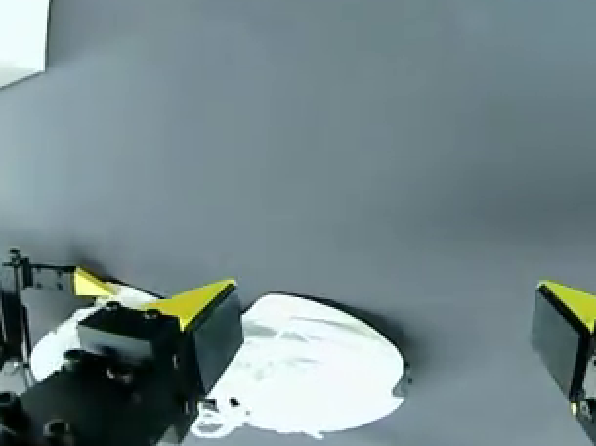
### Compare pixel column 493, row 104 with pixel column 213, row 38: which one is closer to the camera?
pixel column 493, row 104

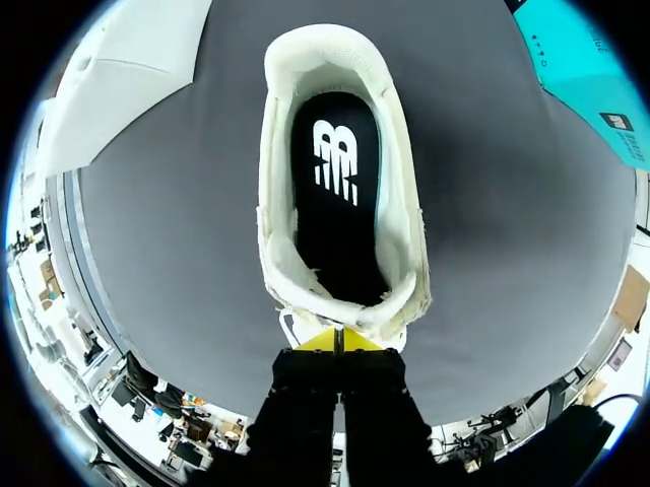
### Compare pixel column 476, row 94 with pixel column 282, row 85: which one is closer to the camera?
pixel column 282, row 85

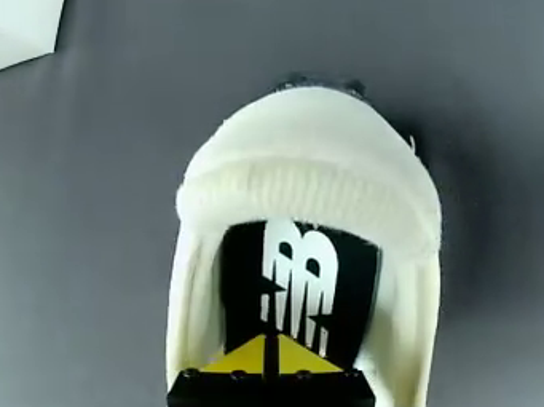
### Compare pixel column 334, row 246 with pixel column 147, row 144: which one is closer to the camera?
pixel column 334, row 246

